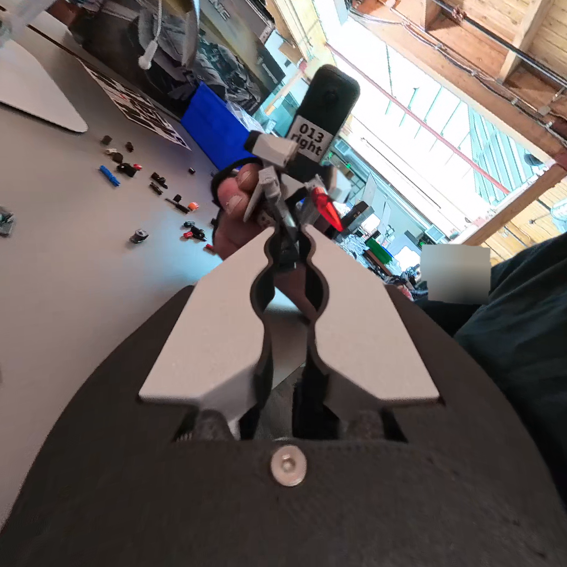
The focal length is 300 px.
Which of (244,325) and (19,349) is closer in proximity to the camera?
(244,325)

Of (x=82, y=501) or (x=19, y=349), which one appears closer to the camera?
(x=82, y=501)

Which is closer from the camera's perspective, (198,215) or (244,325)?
(244,325)

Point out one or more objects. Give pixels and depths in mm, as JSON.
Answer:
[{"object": "blue bin", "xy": [208, 129], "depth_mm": 624}]

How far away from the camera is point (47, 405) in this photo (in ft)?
0.417

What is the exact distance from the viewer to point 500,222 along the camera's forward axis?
355.8 centimetres

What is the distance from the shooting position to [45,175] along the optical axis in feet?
0.710

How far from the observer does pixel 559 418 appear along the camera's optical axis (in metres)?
0.191

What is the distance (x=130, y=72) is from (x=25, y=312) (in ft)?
2.129

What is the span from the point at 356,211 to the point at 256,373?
6.700 ft

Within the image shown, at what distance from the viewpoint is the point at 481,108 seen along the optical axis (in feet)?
11.779

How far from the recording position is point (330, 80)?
242 mm

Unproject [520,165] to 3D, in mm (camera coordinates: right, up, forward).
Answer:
(3387, 1712, 4039)

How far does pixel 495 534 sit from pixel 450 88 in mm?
5110

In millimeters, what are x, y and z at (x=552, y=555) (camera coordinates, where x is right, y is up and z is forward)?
(39, -39, 46)

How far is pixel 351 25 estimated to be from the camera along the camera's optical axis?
443.5 cm

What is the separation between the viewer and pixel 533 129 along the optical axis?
3362 mm

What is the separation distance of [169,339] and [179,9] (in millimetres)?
388
